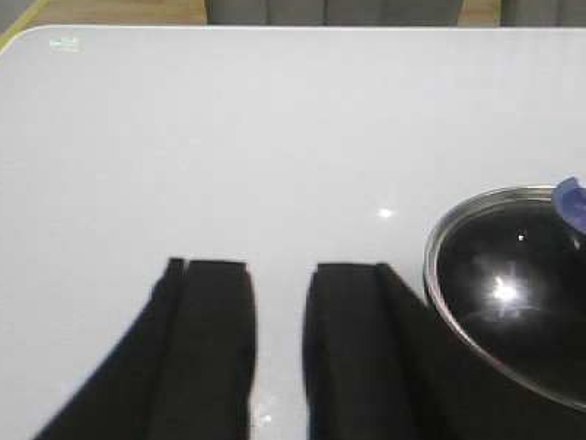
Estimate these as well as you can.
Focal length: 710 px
Identify the one closer to the camera: the spot at <268, 9> or the spot at <193, 417>.
a) the spot at <268, 9>
b) the spot at <193, 417>
b)
Camera distance of the spot at <241, 61>?
a) 176 centimetres
b) 37 centimetres
c) 17 centimetres
d) 81 centimetres
d)
What's the as-the-crow-flies distance from the spot at <373, 353> to the spot at <305, 156>?
a) 5 centimetres
b) 11 centimetres
c) 25 centimetres
d) 55 centimetres
d)
what is distance between the spot at <241, 61> and the spot at <580, 127>
a) 53 centimetres
b) 37 centimetres
b)
Which object lies further away from the lens, the spot at <373, 353> or the spot at <462, 83>?
a) the spot at <373, 353>
b) the spot at <462, 83>
b)
What's the straight distance from the spot at <193, 417> over to the spot at <462, 83>?
a) 73 centimetres
b) 109 centimetres
a)
Estimate the distance from the camera to the spot at <580, 127>.
a) 45 centimetres
b) 69 centimetres
b)
